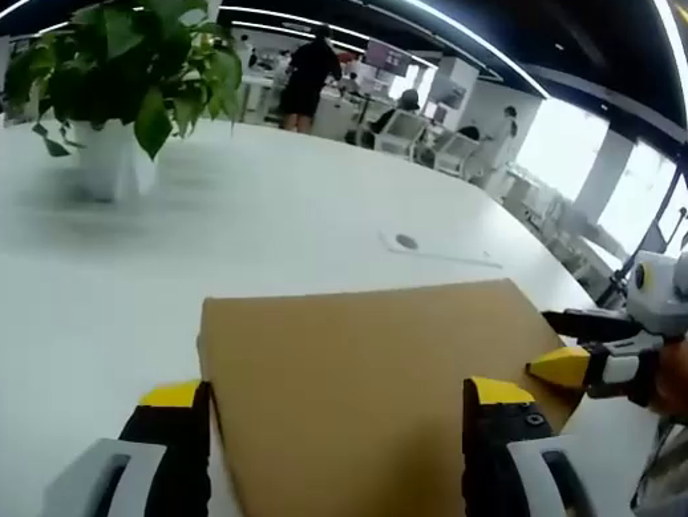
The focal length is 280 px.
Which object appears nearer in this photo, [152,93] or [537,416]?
[537,416]

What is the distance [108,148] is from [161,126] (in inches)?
4.80

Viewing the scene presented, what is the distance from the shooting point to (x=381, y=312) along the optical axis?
0.17 metres

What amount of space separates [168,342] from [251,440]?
0.15m

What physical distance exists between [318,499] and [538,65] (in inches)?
219.58

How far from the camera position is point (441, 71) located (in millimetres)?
5100

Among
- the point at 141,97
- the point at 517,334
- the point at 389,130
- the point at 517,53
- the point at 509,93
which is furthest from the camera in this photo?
the point at 509,93

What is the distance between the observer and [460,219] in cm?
66.5

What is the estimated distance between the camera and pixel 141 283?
8.89 inches

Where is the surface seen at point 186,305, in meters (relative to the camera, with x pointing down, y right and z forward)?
(0.044, -0.147, 0.231)

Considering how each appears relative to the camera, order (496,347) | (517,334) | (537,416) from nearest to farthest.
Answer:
(537,416)
(496,347)
(517,334)

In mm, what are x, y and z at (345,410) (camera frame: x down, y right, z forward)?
(67, 1, 112)

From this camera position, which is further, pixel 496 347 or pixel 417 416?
pixel 496 347

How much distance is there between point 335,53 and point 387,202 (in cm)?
234.2

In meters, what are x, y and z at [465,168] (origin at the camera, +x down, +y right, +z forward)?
(-1.175, 1.589, 3.284)

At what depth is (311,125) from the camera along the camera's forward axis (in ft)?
8.67

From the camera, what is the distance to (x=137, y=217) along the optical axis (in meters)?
0.30

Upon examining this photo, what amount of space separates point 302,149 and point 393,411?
2.333ft

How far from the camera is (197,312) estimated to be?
229 mm

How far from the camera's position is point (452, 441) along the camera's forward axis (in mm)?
108

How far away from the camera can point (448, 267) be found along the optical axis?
0.44 m

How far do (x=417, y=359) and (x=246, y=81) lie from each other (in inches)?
121.87

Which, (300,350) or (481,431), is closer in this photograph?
(481,431)
